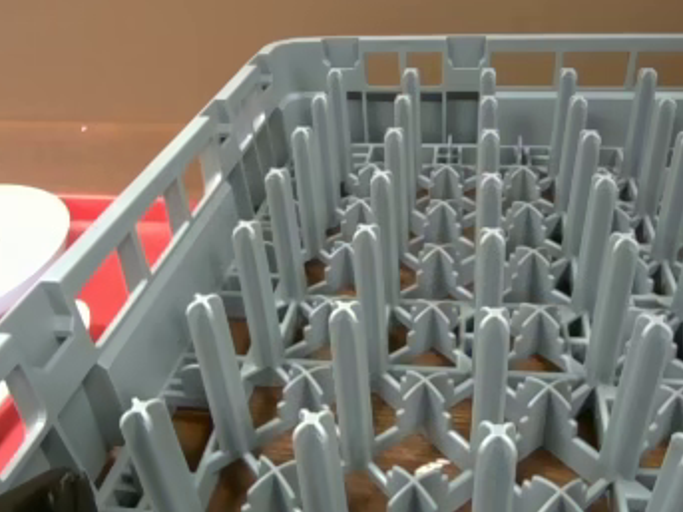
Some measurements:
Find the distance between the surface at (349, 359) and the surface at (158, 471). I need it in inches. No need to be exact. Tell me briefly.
Going straight from the surface at (349, 359) to the surface at (158, 471) covers 3 in.

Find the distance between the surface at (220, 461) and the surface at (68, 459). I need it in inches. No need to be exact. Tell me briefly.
Going straight from the surface at (220, 461) to the surface at (68, 459) covers 2 in.

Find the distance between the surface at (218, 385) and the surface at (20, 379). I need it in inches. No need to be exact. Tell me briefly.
Going straight from the surface at (218, 385) to the surface at (20, 379) covers 3 in.

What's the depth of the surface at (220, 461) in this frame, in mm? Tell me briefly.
The camera is separated from the surface at (220, 461) by 272 mm.

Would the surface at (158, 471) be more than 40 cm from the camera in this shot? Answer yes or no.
no

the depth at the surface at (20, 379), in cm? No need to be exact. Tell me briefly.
The surface at (20, 379) appears at a camera distance of 23 cm.

